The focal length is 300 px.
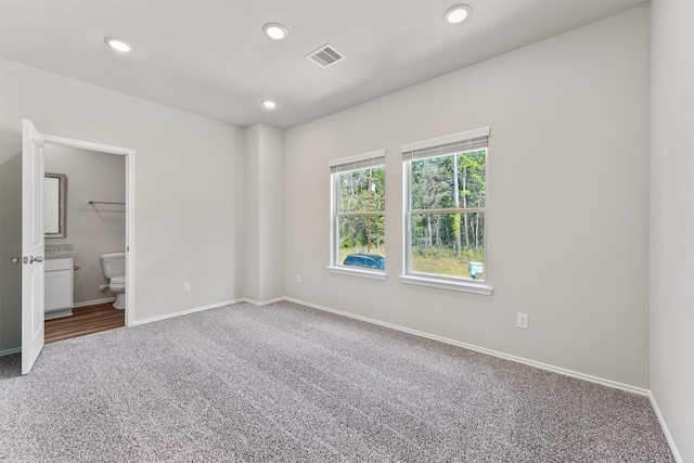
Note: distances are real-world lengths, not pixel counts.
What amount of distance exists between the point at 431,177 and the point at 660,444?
2.48 metres

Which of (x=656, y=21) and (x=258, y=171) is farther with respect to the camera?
(x=258, y=171)

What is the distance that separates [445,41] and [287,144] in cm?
281

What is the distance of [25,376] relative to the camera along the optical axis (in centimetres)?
233

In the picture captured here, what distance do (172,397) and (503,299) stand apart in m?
2.70

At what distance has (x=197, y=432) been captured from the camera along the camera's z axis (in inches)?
67.6

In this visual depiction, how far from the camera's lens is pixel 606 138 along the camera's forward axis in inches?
86.9

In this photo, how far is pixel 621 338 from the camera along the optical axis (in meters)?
2.17

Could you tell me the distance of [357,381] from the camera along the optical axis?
7.53ft

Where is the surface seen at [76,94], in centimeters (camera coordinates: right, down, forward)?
(-283, -143, 317)

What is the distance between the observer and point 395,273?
3461mm

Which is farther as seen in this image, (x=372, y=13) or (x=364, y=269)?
(x=364, y=269)

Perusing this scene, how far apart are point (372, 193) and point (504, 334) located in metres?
2.09

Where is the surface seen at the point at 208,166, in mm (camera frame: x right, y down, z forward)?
(-1944, -915, 4262)

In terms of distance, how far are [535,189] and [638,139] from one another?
2.24 ft

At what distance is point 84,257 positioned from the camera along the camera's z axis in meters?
4.57

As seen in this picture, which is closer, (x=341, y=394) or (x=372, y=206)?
(x=341, y=394)

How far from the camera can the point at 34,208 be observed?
2.57 meters

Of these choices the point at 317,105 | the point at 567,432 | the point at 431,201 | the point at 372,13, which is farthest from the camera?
the point at 317,105

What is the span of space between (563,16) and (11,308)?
530cm

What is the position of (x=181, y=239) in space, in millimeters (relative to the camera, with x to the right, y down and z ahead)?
(-2184, 100, 4004)

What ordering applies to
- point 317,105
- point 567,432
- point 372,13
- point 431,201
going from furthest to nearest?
point 317,105, point 431,201, point 372,13, point 567,432

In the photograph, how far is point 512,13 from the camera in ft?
7.21
